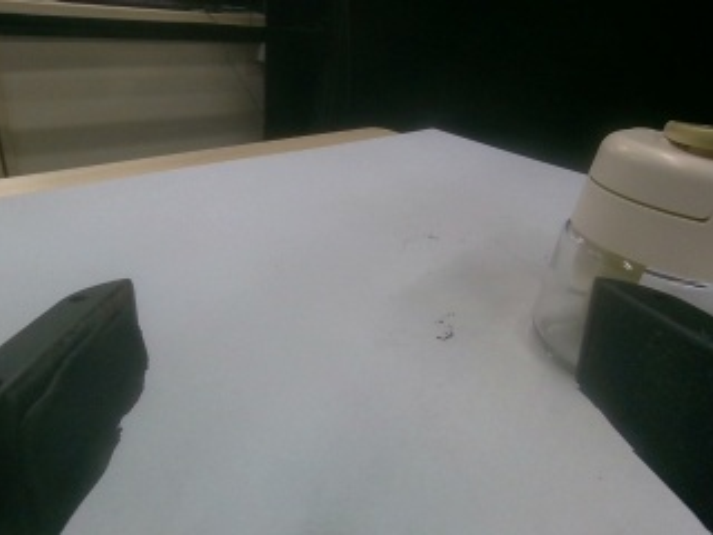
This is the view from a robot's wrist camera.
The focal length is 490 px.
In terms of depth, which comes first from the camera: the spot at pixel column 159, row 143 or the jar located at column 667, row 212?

The jar located at column 667, row 212, it seems.

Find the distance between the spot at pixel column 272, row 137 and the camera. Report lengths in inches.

68.5 in, roughly.

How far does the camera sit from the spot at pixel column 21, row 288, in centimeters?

Close to 25.0 cm.

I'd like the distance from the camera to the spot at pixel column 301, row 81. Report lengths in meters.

Roughly 1.555 m.

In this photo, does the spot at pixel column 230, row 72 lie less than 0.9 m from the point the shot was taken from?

no

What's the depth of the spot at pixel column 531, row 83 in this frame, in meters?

Looks like 0.843 m.

